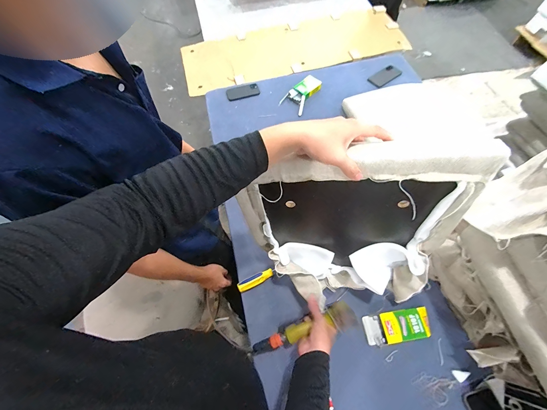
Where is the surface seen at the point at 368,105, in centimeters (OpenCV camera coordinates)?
(40.5, -42.2, 104.2)

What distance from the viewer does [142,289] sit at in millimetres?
924

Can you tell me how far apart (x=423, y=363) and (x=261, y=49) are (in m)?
1.501

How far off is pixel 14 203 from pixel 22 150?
0.074 m

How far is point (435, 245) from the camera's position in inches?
22.56

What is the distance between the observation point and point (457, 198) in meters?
0.426

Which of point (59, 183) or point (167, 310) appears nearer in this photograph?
point (59, 183)

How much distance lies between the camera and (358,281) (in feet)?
2.215

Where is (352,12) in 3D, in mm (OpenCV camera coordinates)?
(454, -1112, 1418)

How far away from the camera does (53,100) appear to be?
305mm

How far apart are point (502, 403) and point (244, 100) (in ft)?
4.291

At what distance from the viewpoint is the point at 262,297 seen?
2.445 feet

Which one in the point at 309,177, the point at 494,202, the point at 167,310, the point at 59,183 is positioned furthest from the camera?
the point at 167,310

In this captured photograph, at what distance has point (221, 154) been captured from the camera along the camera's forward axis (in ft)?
1.189

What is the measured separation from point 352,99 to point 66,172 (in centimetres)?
103.0

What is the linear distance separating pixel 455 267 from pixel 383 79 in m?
0.909

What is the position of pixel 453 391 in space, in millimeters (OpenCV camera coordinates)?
(463, 480, 630)

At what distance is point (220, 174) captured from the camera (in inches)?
14.54

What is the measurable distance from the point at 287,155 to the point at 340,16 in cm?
146.5

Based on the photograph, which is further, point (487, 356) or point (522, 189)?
point (487, 356)

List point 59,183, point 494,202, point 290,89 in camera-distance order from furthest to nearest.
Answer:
point 290,89, point 494,202, point 59,183

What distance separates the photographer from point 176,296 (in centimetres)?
93.7
